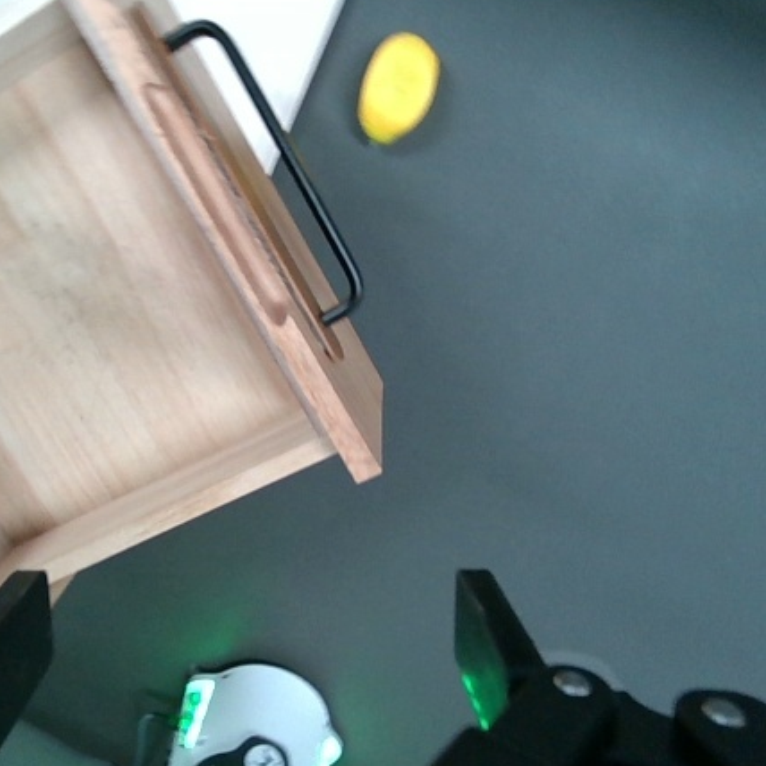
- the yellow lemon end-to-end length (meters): 0.083
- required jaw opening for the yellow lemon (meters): 0.055
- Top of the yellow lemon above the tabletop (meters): 0.040
